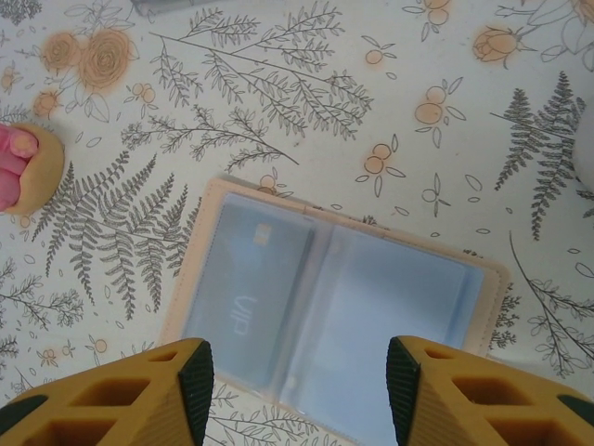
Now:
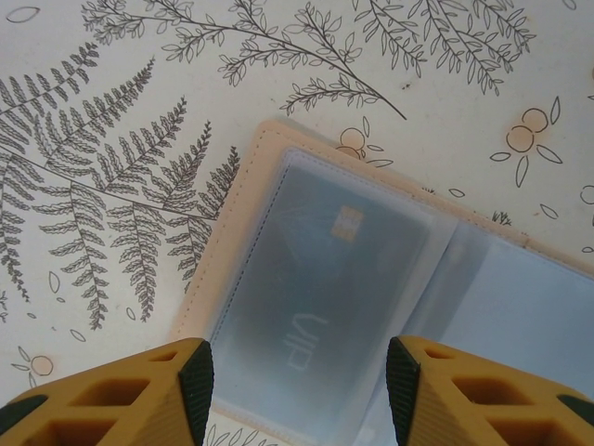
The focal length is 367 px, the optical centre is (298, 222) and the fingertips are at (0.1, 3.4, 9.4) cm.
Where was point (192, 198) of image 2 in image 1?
[179, 231]
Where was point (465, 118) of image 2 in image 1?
[335, 157]
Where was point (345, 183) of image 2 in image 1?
[260, 209]
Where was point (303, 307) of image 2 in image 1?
[240, 292]
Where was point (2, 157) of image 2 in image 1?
[82, 220]
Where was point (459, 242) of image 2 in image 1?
[336, 239]
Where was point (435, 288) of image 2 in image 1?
[323, 271]
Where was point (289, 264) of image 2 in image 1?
[230, 265]
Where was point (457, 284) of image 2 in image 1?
[337, 267]
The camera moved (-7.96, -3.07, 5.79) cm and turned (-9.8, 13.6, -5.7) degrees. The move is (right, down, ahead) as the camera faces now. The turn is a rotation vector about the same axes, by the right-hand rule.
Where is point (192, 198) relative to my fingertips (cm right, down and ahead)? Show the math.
Match in image 1: (179, 231)
Lens distortion: small
Corrected for the turn = (179, 231) rotated by (9.8, -13.6, 5.7) degrees = (73, 147)
Shift in x = 73 - 192 = -119 px
Pixels from centre = 73 - 298 = -225 px
Depth = (focal length · move right - pixels from centre · move ahead) / shift = (367 · (-7.96) - (-225) · 5.79) / (-119) = (-2921.32 - (-1302.75)) / (-119) = -1618.57 / (-119) = 13.6 cm
Right of the camera = (x - centre x) · depth / focal length = (192 - 298) · 13.6 / 367 = -3.9 cm
Down from the camera = (y - centre y) · depth / focal length = (198 - 222) · 13.6 / 367 = -0.9 cm
From the fingertips = (right, down, depth) - fingertips = (-3.9, -0.9, 13.6) - (0.1, 3.4, 9.4) = (-4.0, -4.3, 4.2) cm
If I closed now, would that point be between the fingertips? no
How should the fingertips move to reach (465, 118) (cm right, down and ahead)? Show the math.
Match in image 1: (335, 157)
Lens distortion: small
Corrected for the turn = (335, 157) rotated by (9.8, -13.6, 5.7) degrees = (257, 89)
Shift in x = 257 - 465 = -208 px
Pixels from centre = 257 - 298 = -41 px
Depth = (focal length · move right - pixels from centre · move ahead) / shift = (367 · (-7.96) - (-41) · 5.79) / (-208) = (-2921.32 - (-237.39)) / (-208) = -2683.93 / (-208) = 12.9 cm
Right of the camera = (x - centre x) · depth / focal length = (465 - 298) · 12.9 / 367 = 5.9 cm
Down from the camera = (y - centre y) · depth / focal length = (118 - 222) · 12.9 / 367 = -3.7 cm
From the fingertips = (right, down, depth) - fingertips = (5.9, -3.7, 12.9) - (0.1, 3.4, 9.4) = (5.8, -7.1, 3.5) cm
If I closed now, would that point be between the fingertips? no
